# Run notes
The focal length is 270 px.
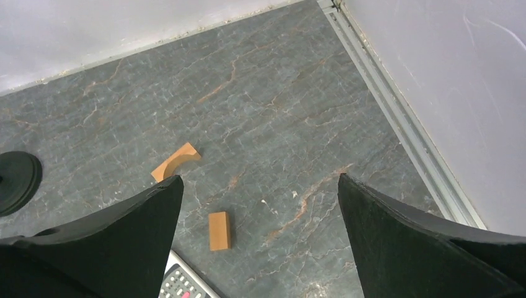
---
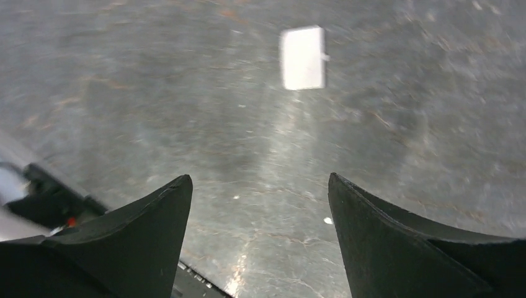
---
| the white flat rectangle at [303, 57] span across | 4.2 cm. |
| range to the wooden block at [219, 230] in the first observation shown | 36.9 cm. |
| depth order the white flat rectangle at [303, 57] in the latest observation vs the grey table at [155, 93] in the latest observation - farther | The grey table. |
